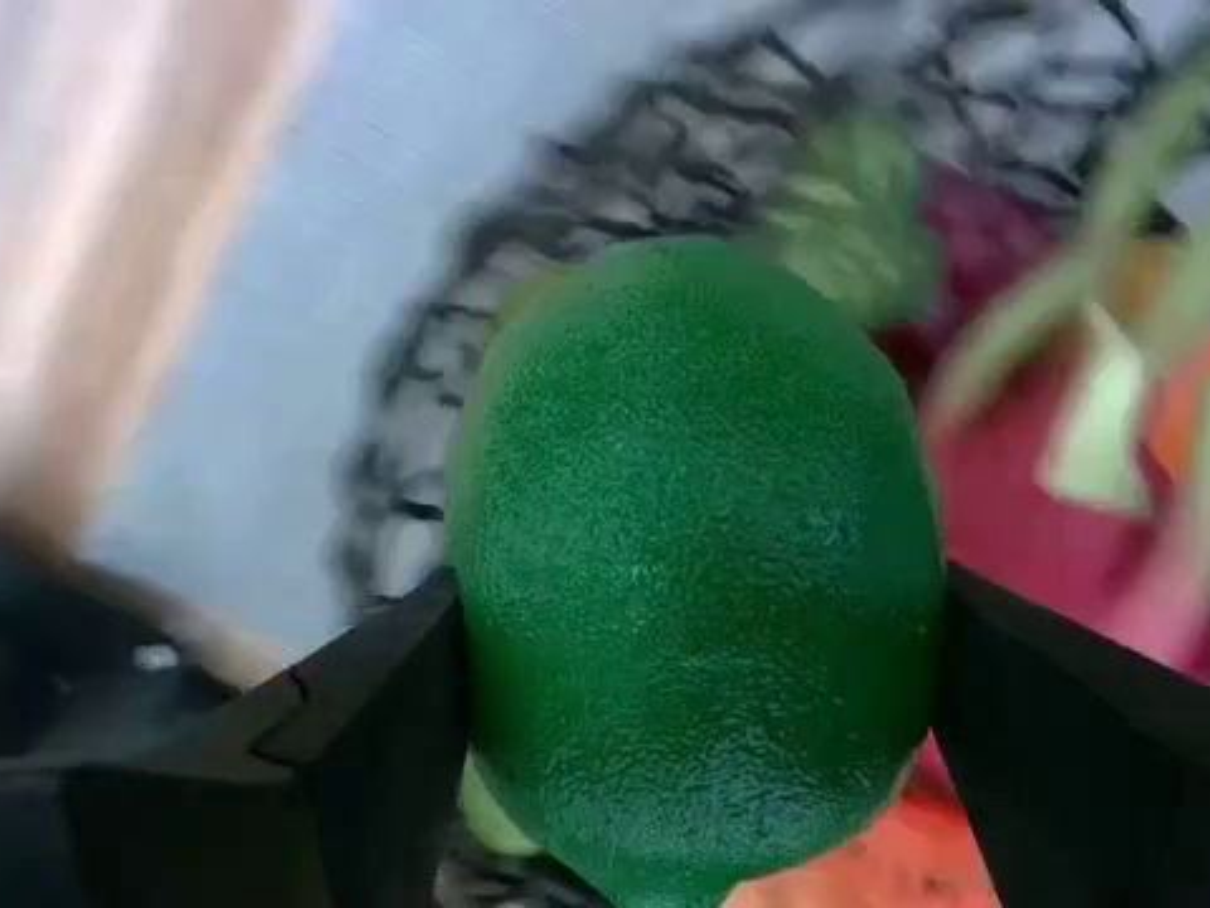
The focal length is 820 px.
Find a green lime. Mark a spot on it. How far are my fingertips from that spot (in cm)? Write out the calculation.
Where the fingertips would meet: at (688, 605), depth ≈ 11.0 cm
Green lime: at (686, 541), depth ≈ 8.5 cm
Forward = object depth - fingertip depth = 8.5 - 11.0 = -2.5 cm
Right of the fingertips ≈ -0.2 cm
Down from the fingertips ≈ -1.1 cm
Straight-line distance = √(forward² + right² + down²) = √((-2.5)² + (-0.2)² + (-1.1)²) = 2.7 cm
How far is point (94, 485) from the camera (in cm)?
30.8
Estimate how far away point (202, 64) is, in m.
0.265
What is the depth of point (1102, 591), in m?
0.163
